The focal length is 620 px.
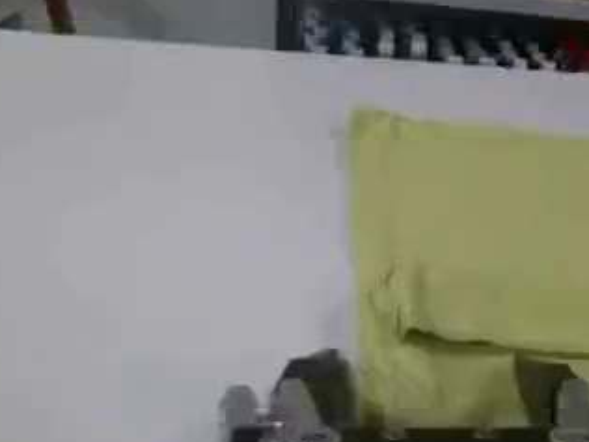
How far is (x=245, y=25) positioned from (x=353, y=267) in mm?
1658

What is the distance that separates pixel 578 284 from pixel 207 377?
0.174 m

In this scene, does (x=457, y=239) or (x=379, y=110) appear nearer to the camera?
(x=457, y=239)

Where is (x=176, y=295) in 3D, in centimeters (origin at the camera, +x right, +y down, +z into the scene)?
(-4.8, 3.1, 26.9)

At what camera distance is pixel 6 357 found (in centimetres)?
23.8

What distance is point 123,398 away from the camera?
0.222m

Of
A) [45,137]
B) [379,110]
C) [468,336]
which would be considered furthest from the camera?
[379,110]

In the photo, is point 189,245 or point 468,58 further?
point 468,58

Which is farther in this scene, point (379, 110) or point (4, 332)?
point (379, 110)

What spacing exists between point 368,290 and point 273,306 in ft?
0.139

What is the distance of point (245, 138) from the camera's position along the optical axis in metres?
0.401

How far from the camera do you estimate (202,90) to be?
1.536 ft

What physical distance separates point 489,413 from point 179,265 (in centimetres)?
14.9

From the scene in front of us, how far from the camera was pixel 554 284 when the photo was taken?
277mm

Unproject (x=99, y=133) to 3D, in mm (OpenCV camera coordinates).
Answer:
(-117, -54, 400)

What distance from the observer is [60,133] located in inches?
15.63

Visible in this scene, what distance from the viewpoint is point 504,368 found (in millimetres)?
233

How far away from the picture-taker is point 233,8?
181.0 cm

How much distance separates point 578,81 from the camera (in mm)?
535

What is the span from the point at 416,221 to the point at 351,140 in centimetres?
10.1

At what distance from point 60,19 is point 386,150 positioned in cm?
117.7

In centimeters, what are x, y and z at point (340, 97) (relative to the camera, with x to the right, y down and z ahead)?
(3.6, -9.3, 46.9)

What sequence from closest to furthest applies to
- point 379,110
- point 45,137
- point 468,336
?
point 468,336, point 45,137, point 379,110
